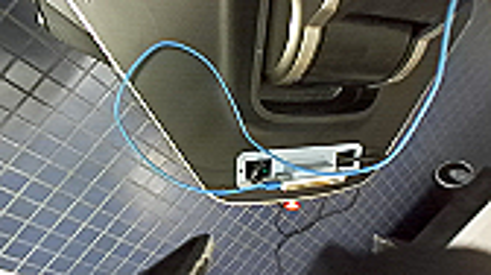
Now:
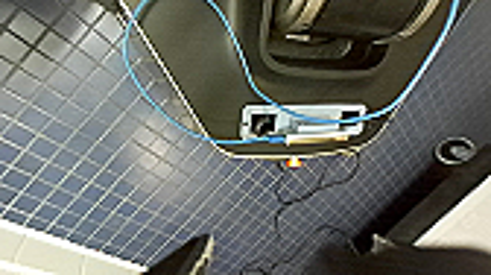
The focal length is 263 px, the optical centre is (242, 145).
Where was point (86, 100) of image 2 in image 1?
[81, 143]
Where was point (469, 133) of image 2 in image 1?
[467, 155]
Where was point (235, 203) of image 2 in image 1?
[235, 237]
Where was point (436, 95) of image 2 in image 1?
[431, 120]
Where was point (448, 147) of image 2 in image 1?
[447, 171]
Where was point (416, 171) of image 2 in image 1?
[417, 195]
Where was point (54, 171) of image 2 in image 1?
[48, 214]
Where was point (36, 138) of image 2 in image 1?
[30, 182]
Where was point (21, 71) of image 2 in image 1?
[18, 118]
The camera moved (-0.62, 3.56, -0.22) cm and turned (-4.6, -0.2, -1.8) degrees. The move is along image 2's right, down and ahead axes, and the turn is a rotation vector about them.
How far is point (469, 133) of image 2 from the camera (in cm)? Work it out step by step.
Same point in image 1: (467, 155)
Lens distortion: small
Without the rotation = (467, 155) rotated by (4.6, 0.2, 1.8) degrees = (468, 141)
Shift in y = 141 - 133 = 8 px, too small to triangulate
Depth: about 115.0 cm
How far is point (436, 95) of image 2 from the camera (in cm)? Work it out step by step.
Same point in image 1: (431, 120)
Lens distortion: small
Without the rotation = (431, 120) rotated by (4.6, 0.2, 1.8) degrees = (435, 104)
Shift in y = 104 - 95 = 9 px, too small to triangulate
Depth: about 96.9 cm
